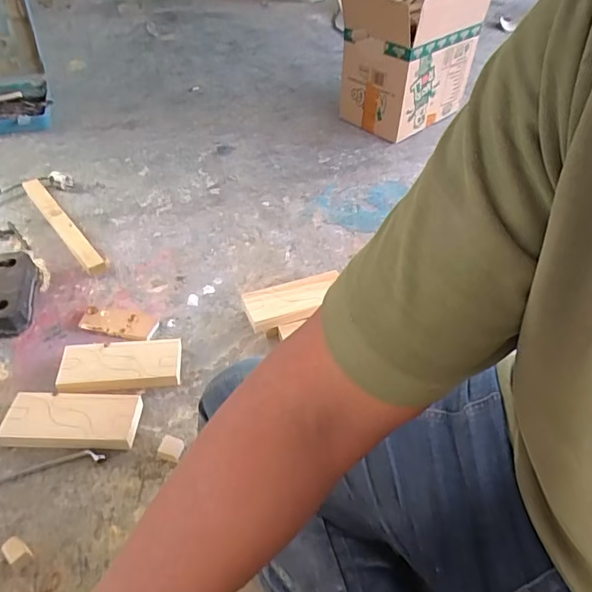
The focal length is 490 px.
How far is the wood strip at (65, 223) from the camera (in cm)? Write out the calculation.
Opposite edges: (26, 180), (98, 270)
Physical span ≈ 24.1 cm
Span in the image = √((98 - 26)² + (270 - 180)²) = 115 px
Distance from the camera = focal length × physical span / span in the image = 490 × 24.1 / 115 = 102.7 cm
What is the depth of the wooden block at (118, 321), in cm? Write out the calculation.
Opposite edges: (81, 317), (156, 329)
Physical span ≈ 13.0 cm
Span in the image = √((156 - 81)² + (329 - 317)²) = 76 px
Distance from the camera = focal length × physical span / span in the image = 490 × 13.0 / 76 = 83.8 cm
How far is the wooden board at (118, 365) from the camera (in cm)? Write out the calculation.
Opposite edges: (58, 370), (181, 363)
Physical span ≈ 19.3 cm
Span in the image = √((181 - 58)² + (370 - 363)²) = 123 px
Distance from the camera = focal length × physical span / span in the image = 490 × 19.3 / 123 = 76.9 cm
